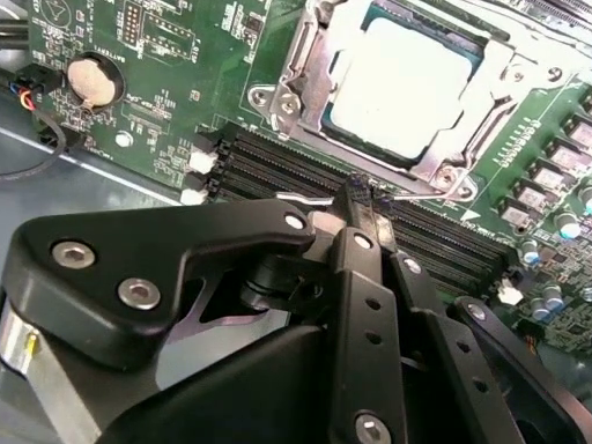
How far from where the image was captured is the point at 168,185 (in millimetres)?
227

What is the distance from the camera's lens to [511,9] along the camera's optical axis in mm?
147

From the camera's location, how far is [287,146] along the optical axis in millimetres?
199

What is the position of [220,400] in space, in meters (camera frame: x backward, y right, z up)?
(-0.065, -0.011, -0.026)

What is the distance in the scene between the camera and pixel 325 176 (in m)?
0.201

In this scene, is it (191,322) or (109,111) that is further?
(109,111)

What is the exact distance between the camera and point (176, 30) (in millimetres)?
179

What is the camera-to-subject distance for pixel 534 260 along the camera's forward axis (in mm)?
196

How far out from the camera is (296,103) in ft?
0.589

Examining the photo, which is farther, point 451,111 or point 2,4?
point 2,4

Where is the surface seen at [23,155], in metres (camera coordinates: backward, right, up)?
(-0.212, -0.121, 0.030)

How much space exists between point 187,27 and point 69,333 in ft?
0.461

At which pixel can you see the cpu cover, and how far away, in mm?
(301, 69), 171 mm

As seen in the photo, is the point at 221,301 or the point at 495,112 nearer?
the point at 221,301

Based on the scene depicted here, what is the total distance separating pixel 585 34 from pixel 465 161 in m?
0.057

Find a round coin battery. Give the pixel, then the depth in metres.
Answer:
[91,81], 0.193 metres

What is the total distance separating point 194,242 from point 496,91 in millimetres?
126

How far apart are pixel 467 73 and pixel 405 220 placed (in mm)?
71

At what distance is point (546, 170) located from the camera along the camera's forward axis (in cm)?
17.1
